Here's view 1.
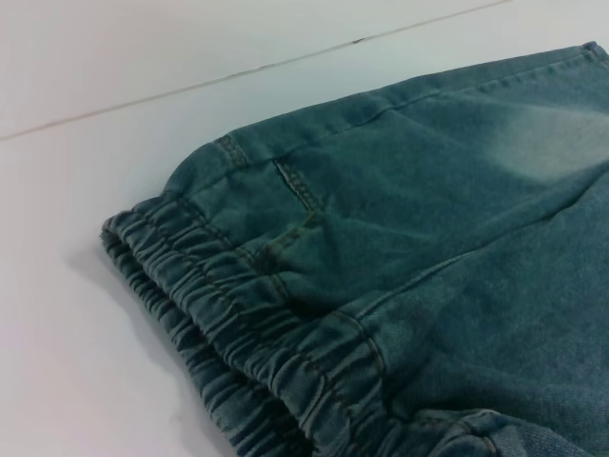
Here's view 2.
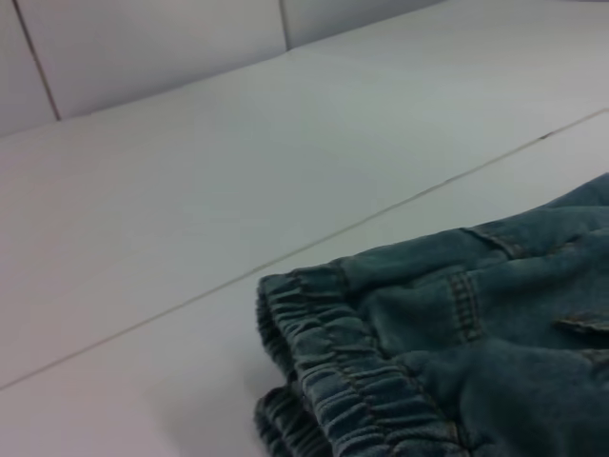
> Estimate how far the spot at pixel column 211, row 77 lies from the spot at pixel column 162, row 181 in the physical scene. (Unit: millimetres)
roughly 412 mm
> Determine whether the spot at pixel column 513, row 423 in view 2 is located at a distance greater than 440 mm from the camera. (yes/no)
no
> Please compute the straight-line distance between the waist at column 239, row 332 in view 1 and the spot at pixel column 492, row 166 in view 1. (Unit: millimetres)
roughly 226 mm
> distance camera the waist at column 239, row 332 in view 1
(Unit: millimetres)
roughly 244 mm
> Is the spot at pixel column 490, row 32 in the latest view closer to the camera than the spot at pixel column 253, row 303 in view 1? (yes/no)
no
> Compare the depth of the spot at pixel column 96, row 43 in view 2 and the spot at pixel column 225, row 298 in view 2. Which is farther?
the spot at pixel column 96, row 43 in view 2
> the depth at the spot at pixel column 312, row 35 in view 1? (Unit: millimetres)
roughly 537 mm
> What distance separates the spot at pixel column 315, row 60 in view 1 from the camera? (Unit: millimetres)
roughly 496 mm
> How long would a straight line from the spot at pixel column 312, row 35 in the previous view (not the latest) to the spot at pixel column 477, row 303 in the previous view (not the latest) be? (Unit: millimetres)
roughly 346 mm
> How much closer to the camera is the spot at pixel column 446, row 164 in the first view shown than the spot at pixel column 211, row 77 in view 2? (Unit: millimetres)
548 mm
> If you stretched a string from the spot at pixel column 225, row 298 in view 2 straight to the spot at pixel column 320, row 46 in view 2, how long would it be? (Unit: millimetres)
roughly 728 mm
